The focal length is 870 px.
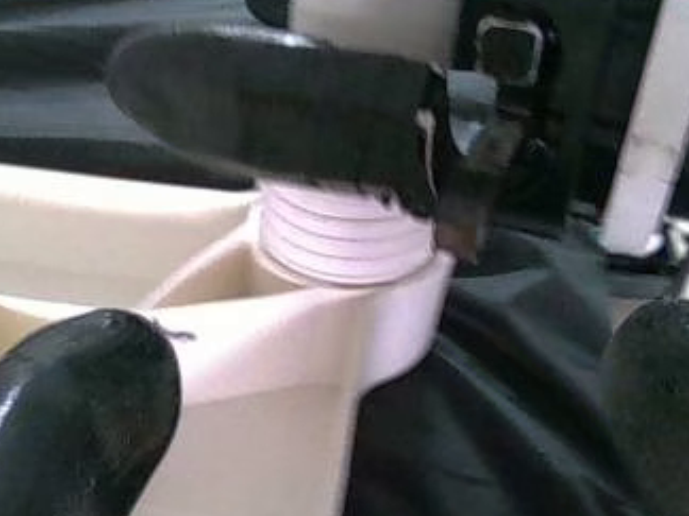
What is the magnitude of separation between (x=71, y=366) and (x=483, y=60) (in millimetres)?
100

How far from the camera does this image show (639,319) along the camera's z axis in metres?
0.09

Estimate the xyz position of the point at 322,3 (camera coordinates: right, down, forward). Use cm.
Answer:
(-0.4, -4.7, 16.3)

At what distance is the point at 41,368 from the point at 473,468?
0.579ft

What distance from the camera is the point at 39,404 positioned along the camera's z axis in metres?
0.07

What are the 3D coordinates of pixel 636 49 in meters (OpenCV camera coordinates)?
(0.047, -0.033, 0.142)

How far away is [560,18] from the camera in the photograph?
0.476 feet

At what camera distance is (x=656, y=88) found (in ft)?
0.46

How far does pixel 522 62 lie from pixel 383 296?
0.256ft

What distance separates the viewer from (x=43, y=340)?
0.278 feet

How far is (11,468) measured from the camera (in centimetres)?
6.4

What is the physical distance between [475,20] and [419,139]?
2.9 cm

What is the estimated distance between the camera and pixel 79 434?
0.07m

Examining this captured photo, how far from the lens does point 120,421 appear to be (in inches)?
3.22

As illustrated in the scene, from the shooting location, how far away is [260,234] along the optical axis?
0.21 meters

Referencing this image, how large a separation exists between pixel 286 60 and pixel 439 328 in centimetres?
14.7

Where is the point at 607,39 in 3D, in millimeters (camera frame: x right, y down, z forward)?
(42, -35, 142)
